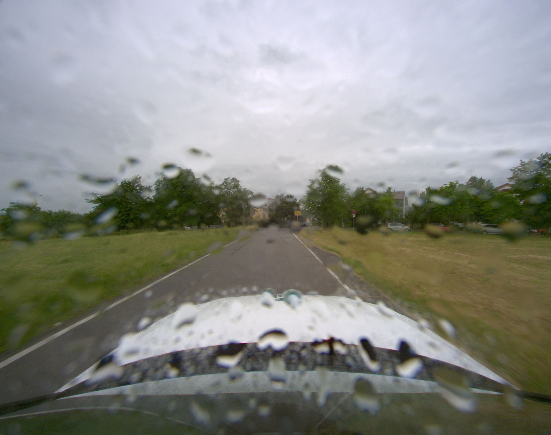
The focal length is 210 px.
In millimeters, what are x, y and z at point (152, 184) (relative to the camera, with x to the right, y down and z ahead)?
(-19984, -4979, 32595)

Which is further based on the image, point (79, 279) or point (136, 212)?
point (136, 212)

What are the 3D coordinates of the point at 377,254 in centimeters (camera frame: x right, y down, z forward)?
(402, 154, 842)

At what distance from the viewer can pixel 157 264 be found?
7.04 metres

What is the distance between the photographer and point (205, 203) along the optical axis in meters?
40.2

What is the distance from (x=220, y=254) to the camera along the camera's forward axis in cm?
886

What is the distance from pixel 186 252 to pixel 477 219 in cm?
5156

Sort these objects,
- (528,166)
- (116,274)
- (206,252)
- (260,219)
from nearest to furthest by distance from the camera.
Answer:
(116,274)
(206,252)
(528,166)
(260,219)

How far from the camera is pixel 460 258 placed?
7564mm

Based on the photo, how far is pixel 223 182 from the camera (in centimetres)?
3851

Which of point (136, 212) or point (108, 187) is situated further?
point (108, 187)

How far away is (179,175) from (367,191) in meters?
45.6

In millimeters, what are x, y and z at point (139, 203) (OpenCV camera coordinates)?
(-21144, -1861, 31202)

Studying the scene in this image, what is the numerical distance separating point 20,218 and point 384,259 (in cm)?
5232

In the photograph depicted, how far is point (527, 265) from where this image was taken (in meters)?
6.42

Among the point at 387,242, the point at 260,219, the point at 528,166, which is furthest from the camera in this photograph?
the point at 260,219

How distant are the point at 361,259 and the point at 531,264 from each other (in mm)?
5319

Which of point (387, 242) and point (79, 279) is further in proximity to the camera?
point (387, 242)

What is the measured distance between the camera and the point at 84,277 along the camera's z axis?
482 cm

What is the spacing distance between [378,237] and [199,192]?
96.9ft

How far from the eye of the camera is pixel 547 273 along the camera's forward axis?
5374 millimetres

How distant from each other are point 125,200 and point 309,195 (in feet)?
87.2

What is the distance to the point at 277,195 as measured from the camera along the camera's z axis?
189 ft
